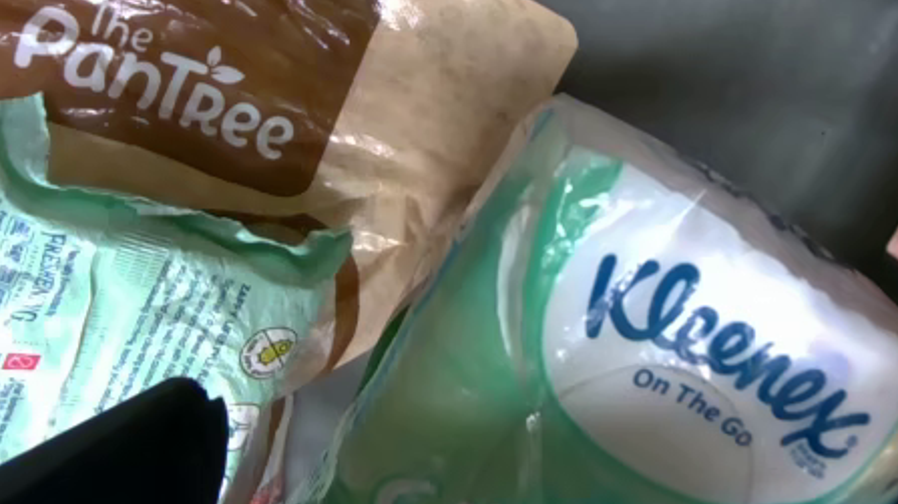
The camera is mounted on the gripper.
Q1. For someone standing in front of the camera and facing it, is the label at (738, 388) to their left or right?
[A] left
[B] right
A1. [A] left

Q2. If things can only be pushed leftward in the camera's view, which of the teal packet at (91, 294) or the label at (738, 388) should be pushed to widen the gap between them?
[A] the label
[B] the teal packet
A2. [B] the teal packet

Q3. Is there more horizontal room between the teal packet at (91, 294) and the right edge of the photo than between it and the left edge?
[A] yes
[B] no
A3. [A] yes

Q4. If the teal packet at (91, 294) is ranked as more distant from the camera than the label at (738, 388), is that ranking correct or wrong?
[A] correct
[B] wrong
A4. [A] correct

